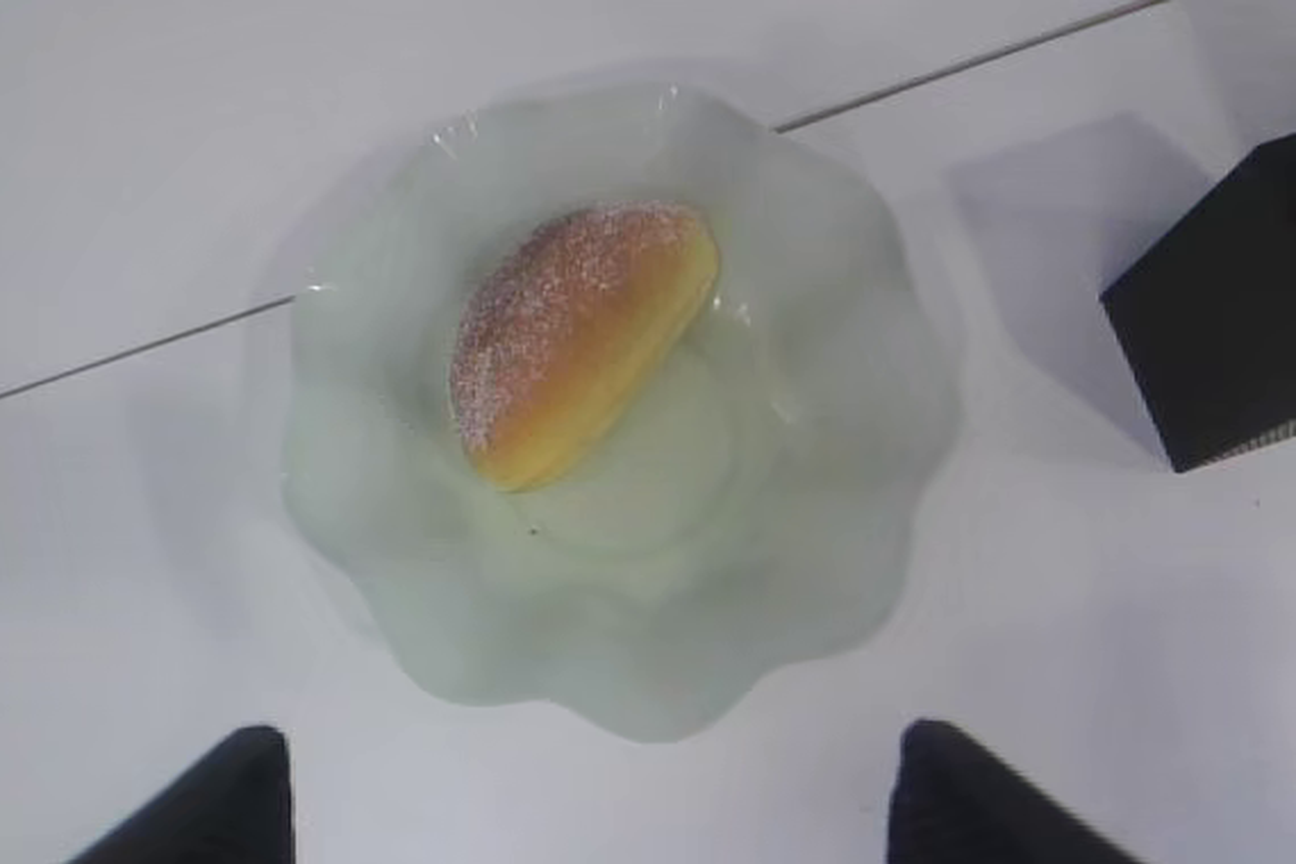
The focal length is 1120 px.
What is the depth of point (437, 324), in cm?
40.9
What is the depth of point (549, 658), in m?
0.363
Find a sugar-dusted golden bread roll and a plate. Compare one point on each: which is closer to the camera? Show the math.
Sugar-dusted golden bread roll: at (576, 319), depth ≈ 35.4 cm
Plate: at (728, 544), depth ≈ 40.2 cm
Compare the depths: 35.4 < 40.2
Closer to the camera: sugar-dusted golden bread roll
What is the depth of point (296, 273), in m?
0.435
